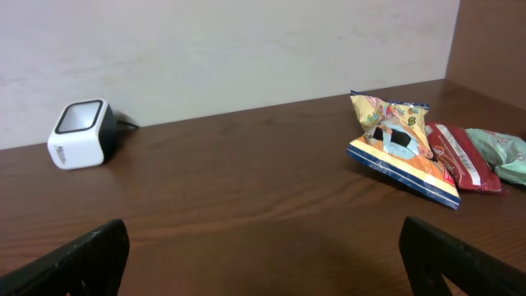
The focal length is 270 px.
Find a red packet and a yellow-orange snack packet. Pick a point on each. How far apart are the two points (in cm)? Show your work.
Red packet: pixel (458, 156), depth ≈ 34.9 cm
Yellow-orange snack packet: pixel (398, 144), depth ≈ 33.4 cm
Difference across the image ≈ 9.0 cm
Depth difference = 34.9 − 33.4 = 1.5 cm
Straight-line distance = √(difference across the image² + depth difference²) = √(9.0² + 1.5²) = 9.1 cm
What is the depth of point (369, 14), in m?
0.556
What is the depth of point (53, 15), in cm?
47.7
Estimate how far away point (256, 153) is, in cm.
45.9
